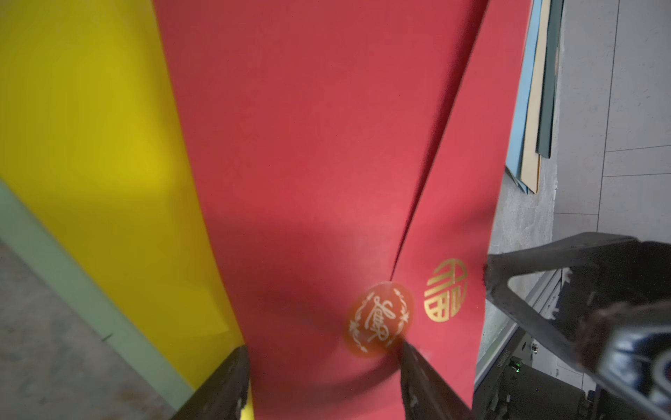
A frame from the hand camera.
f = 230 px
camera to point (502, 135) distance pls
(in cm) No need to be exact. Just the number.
10
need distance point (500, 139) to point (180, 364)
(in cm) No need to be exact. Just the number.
15
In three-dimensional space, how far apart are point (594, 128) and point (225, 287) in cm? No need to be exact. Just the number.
65
